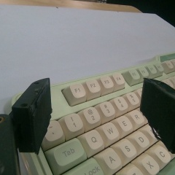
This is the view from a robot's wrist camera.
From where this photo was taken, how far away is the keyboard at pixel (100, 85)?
16.6 centimetres, roughly.
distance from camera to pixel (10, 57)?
Pixel (10, 57) sits about 20.3 centimetres away.
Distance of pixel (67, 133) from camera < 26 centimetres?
Yes
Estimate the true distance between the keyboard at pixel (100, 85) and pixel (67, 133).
About 6.6 centimetres, straight-line.
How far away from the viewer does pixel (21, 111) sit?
Close to 6.5 centimetres.
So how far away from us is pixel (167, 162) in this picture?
Depth: 13.9 centimetres.
